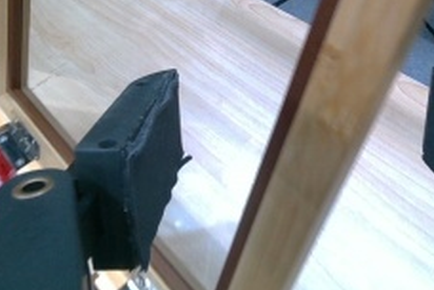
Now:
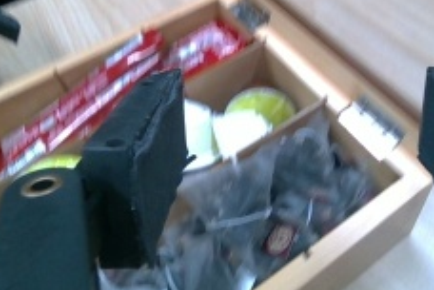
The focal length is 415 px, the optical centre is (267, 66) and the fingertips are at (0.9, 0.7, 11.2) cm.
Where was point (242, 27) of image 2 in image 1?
[10, 163]
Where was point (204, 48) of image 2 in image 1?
out of view
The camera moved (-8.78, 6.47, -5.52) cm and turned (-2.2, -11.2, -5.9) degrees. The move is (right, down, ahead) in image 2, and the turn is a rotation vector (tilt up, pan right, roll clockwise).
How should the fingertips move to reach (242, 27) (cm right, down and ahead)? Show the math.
Same point in image 1: (10, 163)
Lens distortion: small
With the camera's turn undone = (10, 163) rotated by (2.2, 11.2, 5.9) degrees = (106, 118)
Disparity in x = 106 - 242 = -136 px
Pixels from centre = 106 - 267 = -161 px
Depth = (focal length × move right - pixels from centre × move ahead) / disparity = (415 × (-8.78) - (-161) × (-5.52)) / (-136) = (-3643.7 - 888.72) / (-136) = -4532.42 / (-136) = 33.3 cm
Right of the camera = (x - centre x) × depth / focal length = (242 - 267) × 33.3 / 415 = -2.0 cm
Down from the camera = (y - centre y) × depth / focal length = (27 - 66) × 33.3 / 415 = -3.1 cm
From the fingertips = (right, down, depth) - fingertips = (-2.0, -3.1, 33.3) - (0.9, 0.7, 11.2) = (-2.9, -3.8, 22.1) cm
Would closing now pinch that exact spot? no
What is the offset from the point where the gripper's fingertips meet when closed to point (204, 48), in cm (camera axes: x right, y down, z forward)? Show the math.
Same point in image 1: out of view, so can't triangulate
Estimated depth ≈ 33.0 cm
Right of the camera = (x - centre x) × depth / focal length = (204 - 267) × 33.0 / 415 = -5.0 cm
Down from the camera = (y - centre y) × depth / focal length = (48 - 66) × 33.0 / 415 = -1.4 cm
From the fingertips = (right, down, depth) - fingertips = (-5.0, -1.4, 33.0) - (0.9, 0.7, 11.2) = (-5.9, -2.1, 21.8) cm
Would closing now pinch that exact spot? no
